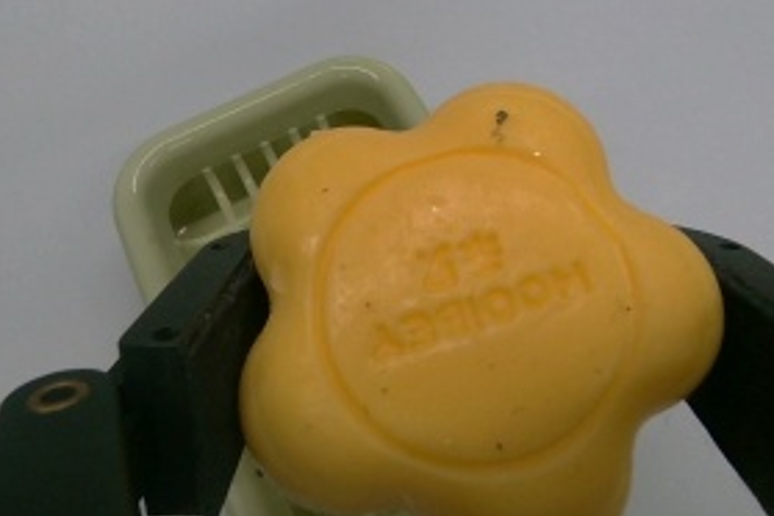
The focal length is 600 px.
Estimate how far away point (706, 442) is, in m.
0.160
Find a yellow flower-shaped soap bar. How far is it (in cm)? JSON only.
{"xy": [495, 323], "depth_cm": 6.7}
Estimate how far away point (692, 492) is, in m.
0.155
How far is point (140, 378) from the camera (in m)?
0.067
